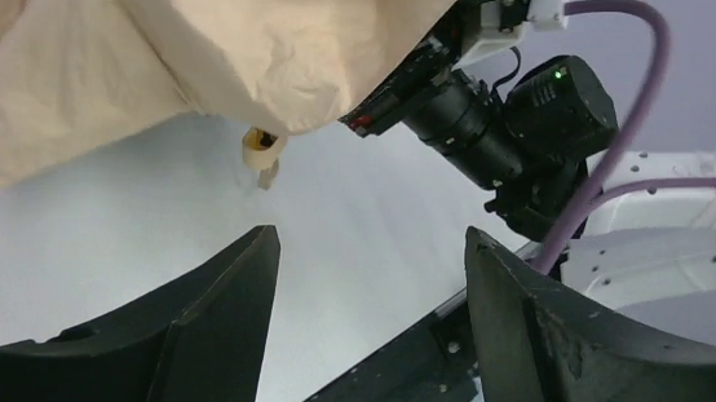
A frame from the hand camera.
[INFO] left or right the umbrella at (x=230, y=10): left
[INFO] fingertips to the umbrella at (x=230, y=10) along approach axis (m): 0.145
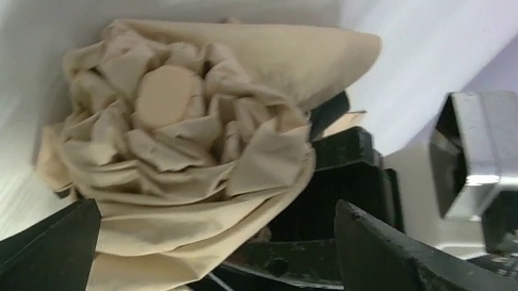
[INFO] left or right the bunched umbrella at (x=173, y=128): left
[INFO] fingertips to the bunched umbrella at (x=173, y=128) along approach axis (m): 0.023
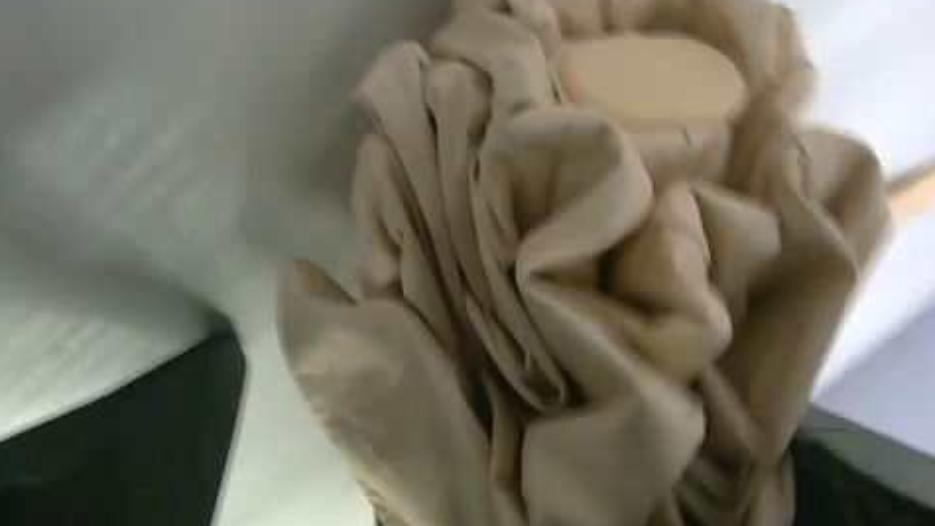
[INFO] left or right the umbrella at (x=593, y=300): right
